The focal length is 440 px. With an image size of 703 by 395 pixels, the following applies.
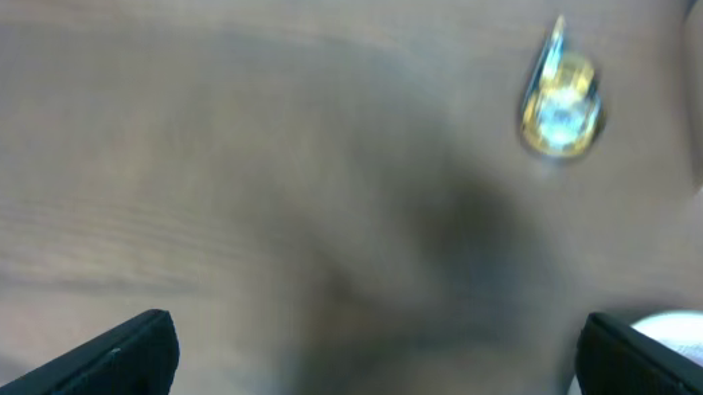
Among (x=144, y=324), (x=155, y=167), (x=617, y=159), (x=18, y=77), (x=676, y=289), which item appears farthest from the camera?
(x=18, y=77)

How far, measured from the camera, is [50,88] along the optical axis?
12.01 inches

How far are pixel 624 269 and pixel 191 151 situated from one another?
0.247 metres

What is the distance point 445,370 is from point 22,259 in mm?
232

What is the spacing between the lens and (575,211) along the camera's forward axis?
0.224 metres

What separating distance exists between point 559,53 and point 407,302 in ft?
0.590

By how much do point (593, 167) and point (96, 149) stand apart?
0.295 meters

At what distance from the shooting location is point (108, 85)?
300 mm

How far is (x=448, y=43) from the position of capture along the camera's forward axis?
0.287 metres

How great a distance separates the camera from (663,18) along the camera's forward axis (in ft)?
0.912

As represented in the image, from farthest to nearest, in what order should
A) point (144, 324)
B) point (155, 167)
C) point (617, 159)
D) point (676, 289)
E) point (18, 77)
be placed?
point (18, 77) → point (155, 167) → point (617, 159) → point (676, 289) → point (144, 324)

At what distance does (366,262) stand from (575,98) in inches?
5.95

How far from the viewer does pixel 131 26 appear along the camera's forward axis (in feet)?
1.070

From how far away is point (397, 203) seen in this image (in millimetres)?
238

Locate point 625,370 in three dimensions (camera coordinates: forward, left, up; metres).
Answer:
(0.077, -0.050, -0.031)

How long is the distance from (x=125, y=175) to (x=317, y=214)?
12.1 cm

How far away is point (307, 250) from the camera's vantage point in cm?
23.1

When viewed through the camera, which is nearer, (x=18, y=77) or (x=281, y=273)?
(x=281, y=273)

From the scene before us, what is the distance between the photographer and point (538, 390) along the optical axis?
0.623 feet

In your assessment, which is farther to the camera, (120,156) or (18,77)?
(18,77)

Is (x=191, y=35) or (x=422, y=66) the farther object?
(x=191, y=35)

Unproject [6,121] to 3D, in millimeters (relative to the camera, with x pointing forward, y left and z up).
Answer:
(295, 227, 50)

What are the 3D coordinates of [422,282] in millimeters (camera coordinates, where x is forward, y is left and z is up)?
(217, -36, -42)
